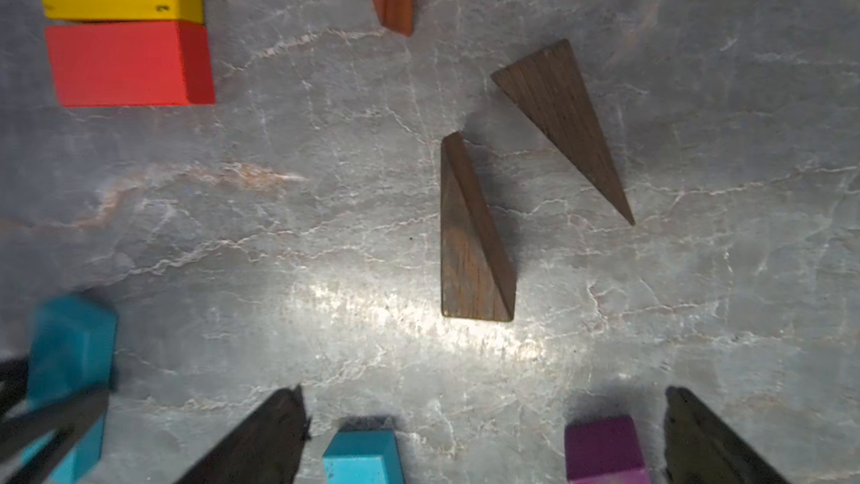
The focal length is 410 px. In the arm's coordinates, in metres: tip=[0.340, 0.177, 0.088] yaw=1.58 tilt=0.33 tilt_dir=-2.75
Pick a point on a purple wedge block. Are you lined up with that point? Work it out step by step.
Purple wedge block: at (602, 448)
Where the gripper would land: (495, 314)
Offset right in the image ≈ 0.042 m
Offset up in the image ≈ -0.058 m
Image right, in the arm's axes = (cos(yaw), sin(yaw)) = (cos(1.58), sin(1.58)) = (-0.009, 1.000)
Image up, in the arm's axes = (-sin(yaw), cos(yaw)) = (-1.000, -0.009)
Move = offset right × image right + offset up × image up = 0.042 × (-0.009, 1.000) + (-0.058) × (-1.000, -0.009) = (0.058, 0.043) m
Target = tip + move = (0.340, 0.177) + (0.058, 0.043) = (0.398, 0.220) m
Length of the move = √(0.058² + 0.043²) = 0.072 m
Lined up (within 0.02 m)? 0.072 ≥ 0.02, so no
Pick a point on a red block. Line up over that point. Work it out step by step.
Red block: at (118, 64)
Where the gripper would land: (495, 314)
Offset right in the image ≈ -0.151 m
Offset up in the image ≈ 0.082 m
Image right, in the arm's axes = (cos(yaw), sin(yaw)) = (cos(1.58), sin(1.58)) = (-0.009, 1.000)
Image up, in the arm's axes = (-sin(yaw), cos(yaw)) = (-1.000, -0.009)
Move = offset right × image right + offset up × image up = -0.151 × (-0.009, 1.000) + 0.082 × (-1.000, -0.009) = (-0.081, -0.152) m
Target = tip + move = (0.340, 0.177) + (-0.081, -0.152) = (0.259, 0.025) m
Length of the move = √((-0.081)² + (-0.152)²) = 0.172 m
Lined up before the move (within 0.02 m)? 0.172 ≥ 0.02, so no
